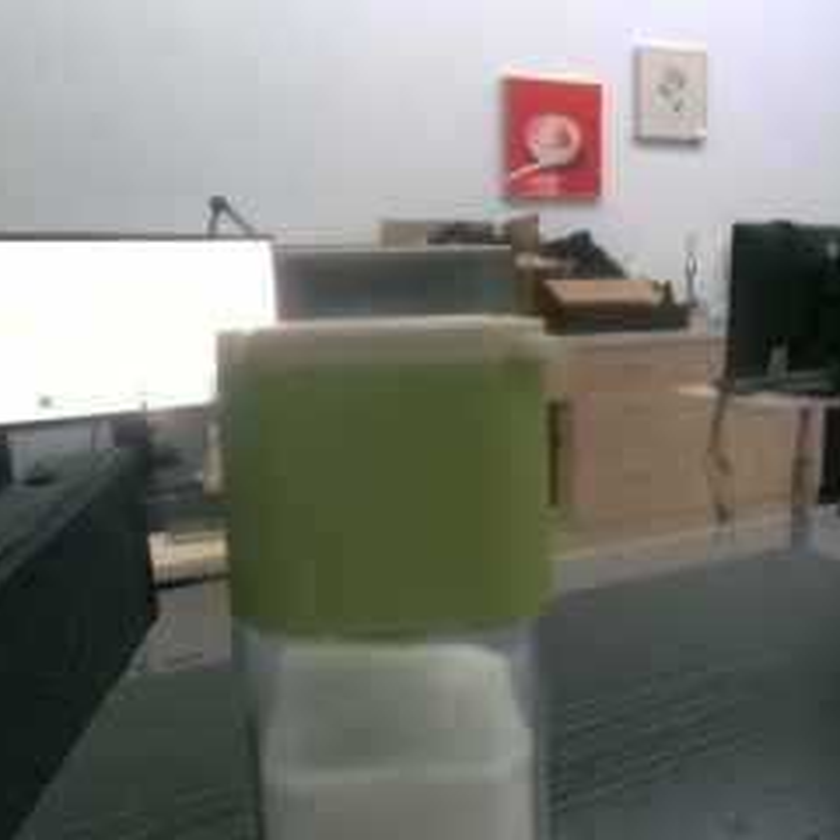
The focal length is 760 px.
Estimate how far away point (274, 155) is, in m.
2.873
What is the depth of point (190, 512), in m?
1.333
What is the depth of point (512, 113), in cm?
322.5
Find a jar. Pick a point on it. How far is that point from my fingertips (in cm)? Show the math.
Where the fingertips would meet: pixel (506, 471), depth ≈ 11.4 cm
Jar: pixel (379, 579), depth ≈ 12.8 cm
Ahead = object depth − fingertip depth = 12.8 − 11.4 = 1.4 cm
Right of the fingertips ≈ -2.0 cm
Down from the fingertips ≈ 1.9 cm
Distance = √(ahead² + right² + down²) = √(1.4² + (-2.0)² + 1.9²) = 3.1 cm
